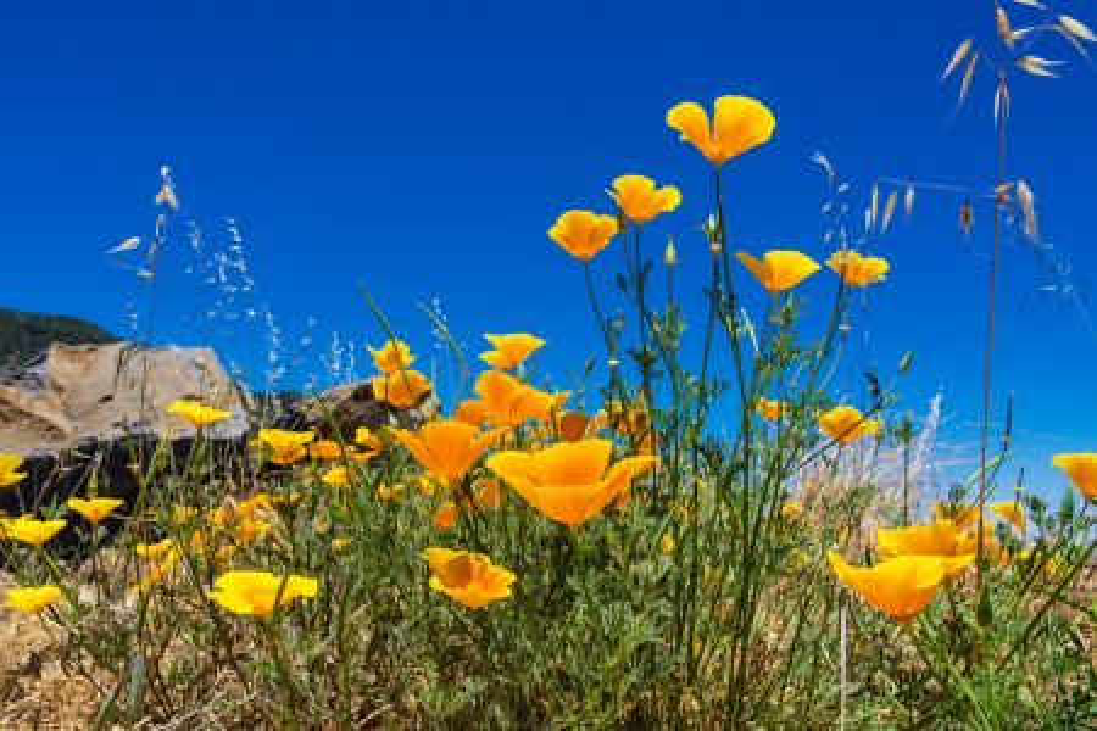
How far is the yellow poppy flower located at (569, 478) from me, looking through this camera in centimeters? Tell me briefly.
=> The yellow poppy flower located at (569, 478) sits about 33.9 cm away.
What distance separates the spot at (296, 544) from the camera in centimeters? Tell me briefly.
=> About 46.6 cm from the camera.
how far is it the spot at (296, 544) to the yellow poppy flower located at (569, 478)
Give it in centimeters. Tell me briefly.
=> approx 17.9 cm
